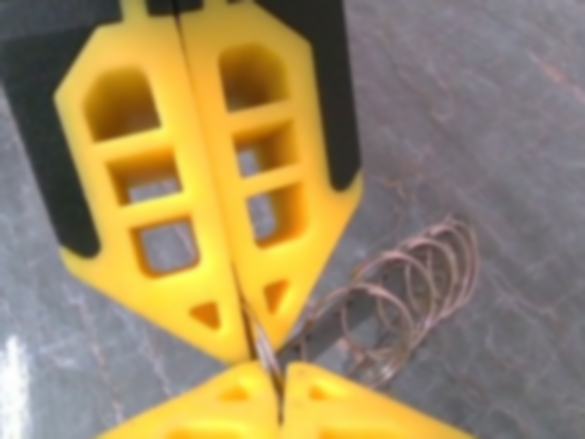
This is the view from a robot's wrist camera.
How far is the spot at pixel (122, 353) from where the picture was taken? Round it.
27 cm.
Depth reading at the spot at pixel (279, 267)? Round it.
10 cm.
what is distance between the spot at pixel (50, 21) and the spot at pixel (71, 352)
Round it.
22 cm.
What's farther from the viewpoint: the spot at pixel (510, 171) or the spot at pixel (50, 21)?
The spot at pixel (510, 171).
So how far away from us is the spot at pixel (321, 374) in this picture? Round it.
9 cm.
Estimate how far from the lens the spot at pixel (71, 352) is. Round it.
27 cm.
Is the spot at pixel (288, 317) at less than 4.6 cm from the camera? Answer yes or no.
No.
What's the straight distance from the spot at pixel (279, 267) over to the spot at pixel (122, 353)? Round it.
20 cm.
